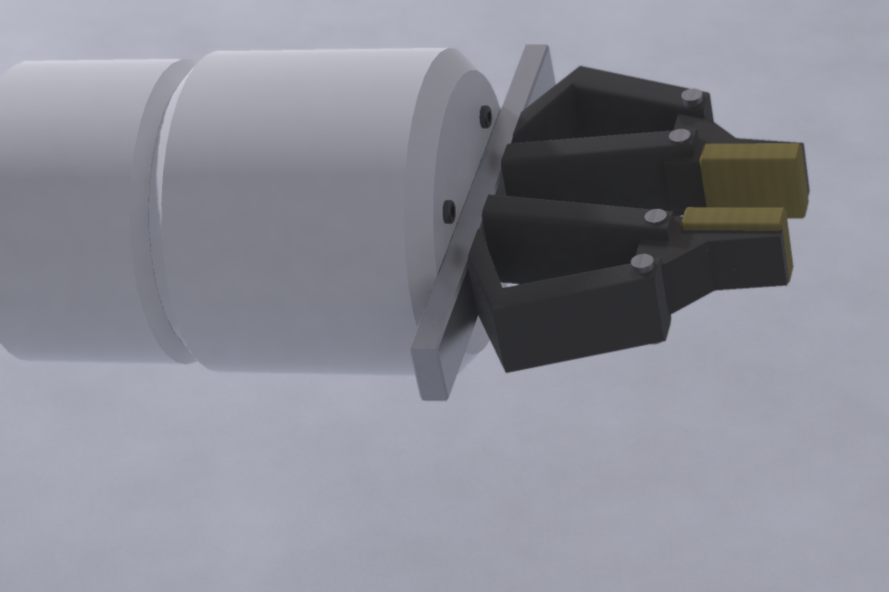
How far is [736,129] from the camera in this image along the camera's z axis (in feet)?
3.293

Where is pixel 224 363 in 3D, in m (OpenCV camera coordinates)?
(-0.047, 0.014, 0.640)

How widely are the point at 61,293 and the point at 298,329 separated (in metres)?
0.053

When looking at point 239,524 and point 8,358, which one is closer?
point 239,524

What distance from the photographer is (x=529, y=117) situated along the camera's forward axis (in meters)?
0.647

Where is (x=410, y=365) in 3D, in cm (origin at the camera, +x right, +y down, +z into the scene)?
(-0.7, 1.5, 62.8)

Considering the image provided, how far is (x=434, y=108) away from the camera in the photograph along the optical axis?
2.016 ft

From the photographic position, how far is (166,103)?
0.635 meters

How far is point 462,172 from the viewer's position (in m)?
0.628

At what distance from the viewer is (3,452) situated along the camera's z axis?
2.773 ft

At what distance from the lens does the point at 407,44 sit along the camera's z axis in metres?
1.049

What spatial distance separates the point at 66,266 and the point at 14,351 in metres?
0.033

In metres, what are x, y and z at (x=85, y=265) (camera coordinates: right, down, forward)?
(-0.075, -0.007, 0.629)

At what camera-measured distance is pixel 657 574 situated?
805 mm

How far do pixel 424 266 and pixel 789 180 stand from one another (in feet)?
0.259

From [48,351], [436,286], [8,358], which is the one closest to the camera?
[436,286]

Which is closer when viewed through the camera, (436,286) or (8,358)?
(436,286)

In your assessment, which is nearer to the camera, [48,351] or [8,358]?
[48,351]

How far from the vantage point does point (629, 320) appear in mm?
600

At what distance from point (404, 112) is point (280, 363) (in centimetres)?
6.3

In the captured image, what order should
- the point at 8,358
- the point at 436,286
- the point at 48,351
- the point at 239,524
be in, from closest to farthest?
1. the point at 436,286
2. the point at 48,351
3. the point at 239,524
4. the point at 8,358

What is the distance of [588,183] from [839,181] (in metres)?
0.356

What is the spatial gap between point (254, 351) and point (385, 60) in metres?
0.067
